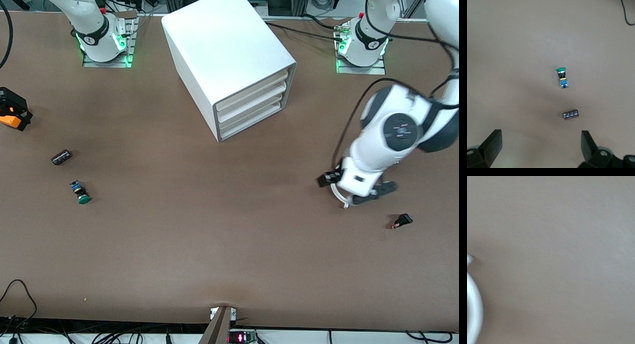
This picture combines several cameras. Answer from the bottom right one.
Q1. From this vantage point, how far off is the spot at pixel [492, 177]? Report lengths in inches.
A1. 12 in

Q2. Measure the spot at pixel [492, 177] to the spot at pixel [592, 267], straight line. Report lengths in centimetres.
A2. 16 cm

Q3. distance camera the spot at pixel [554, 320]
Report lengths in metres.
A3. 0.34 m

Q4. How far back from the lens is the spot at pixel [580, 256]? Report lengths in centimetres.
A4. 34 cm

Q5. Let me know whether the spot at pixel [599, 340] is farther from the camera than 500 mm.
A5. no

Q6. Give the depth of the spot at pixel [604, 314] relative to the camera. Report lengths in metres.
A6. 0.35 m

